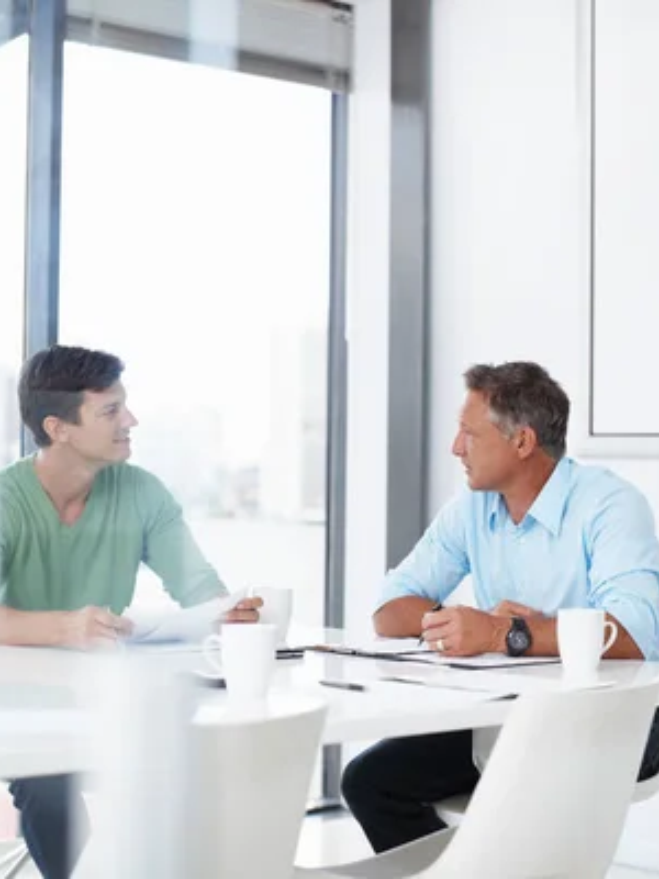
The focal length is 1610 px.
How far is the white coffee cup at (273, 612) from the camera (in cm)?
238.7
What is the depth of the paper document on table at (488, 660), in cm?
233.8
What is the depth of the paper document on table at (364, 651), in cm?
245.9
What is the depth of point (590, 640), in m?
2.14
